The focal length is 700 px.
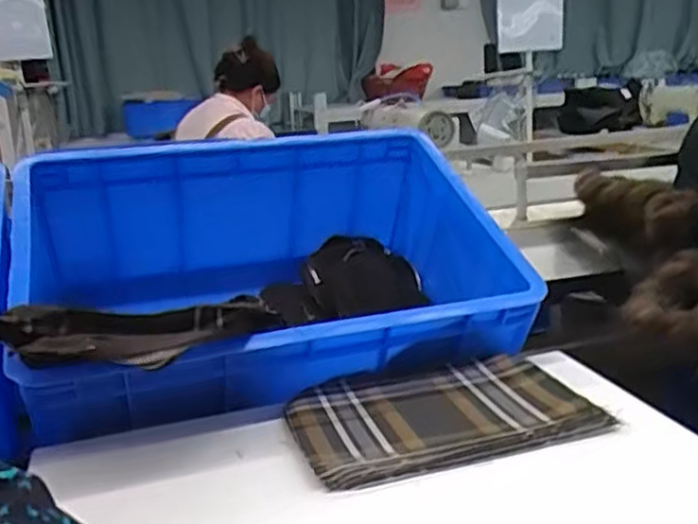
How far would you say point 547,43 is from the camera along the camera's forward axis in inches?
78.98

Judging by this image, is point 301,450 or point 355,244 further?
point 355,244

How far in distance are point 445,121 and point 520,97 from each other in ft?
1.160

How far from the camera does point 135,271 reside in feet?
3.140

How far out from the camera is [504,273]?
814 millimetres

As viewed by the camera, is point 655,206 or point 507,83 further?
point 507,83

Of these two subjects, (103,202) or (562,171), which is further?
(562,171)

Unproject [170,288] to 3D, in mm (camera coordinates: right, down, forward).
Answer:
(-253, 37, 994)

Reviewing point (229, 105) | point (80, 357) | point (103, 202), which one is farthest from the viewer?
point (229, 105)

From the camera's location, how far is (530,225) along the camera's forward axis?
118.1cm

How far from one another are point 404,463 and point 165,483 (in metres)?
0.192

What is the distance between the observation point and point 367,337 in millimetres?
681

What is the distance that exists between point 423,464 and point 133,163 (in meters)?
0.511

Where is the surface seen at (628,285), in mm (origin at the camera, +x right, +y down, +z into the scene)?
(424, 35, 1063)

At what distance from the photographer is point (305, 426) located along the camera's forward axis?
61.2 cm

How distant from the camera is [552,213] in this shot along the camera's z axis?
1.219 meters

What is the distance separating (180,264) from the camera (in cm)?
97.3

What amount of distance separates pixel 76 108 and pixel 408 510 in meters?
1.516

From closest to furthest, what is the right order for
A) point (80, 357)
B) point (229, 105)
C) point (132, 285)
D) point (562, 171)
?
1. point (80, 357)
2. point (132, 285)
3. point (562, 171)
4. point (229, 105)

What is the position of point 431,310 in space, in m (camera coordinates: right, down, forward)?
(0.082, 0.048, 0.692)

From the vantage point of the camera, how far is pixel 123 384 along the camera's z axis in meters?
0.587

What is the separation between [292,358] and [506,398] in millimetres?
203

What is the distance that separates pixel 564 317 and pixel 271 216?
47.9 centimetres
